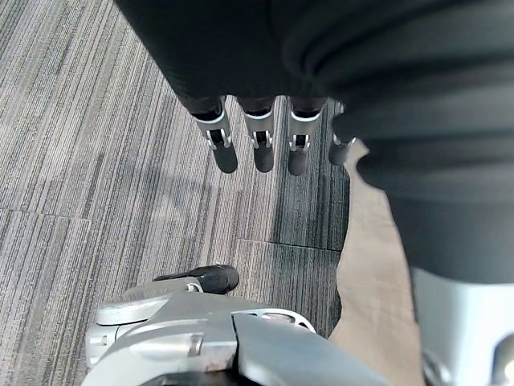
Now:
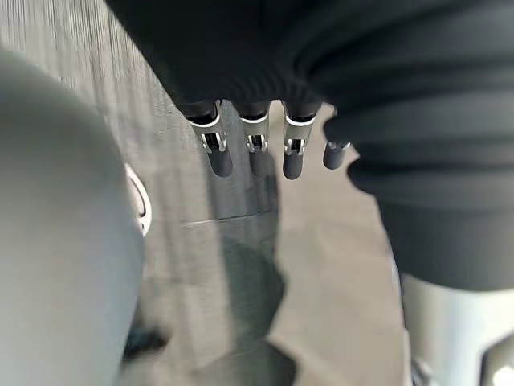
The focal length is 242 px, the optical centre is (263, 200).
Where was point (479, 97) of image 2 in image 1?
on the gripper
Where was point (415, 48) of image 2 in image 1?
on the gripper
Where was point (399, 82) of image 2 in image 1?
on the gripper
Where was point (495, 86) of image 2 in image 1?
on the gripper
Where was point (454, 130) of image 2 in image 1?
on the gripper
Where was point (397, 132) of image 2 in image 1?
on the gripper
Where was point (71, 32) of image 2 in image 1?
hidden
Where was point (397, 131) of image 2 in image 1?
on the gripper
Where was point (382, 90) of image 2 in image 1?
on the gripper
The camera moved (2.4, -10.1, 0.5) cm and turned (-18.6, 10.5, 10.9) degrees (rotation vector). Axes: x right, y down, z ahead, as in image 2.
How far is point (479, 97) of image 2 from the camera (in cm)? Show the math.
In image 1: it moves with the camera, so can't triangulate
Depth ≈ 4.2 cm
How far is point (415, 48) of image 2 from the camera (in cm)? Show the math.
In image 1: it moves with the camera, so can't triangulate
Depth ≈ 4.2 cm
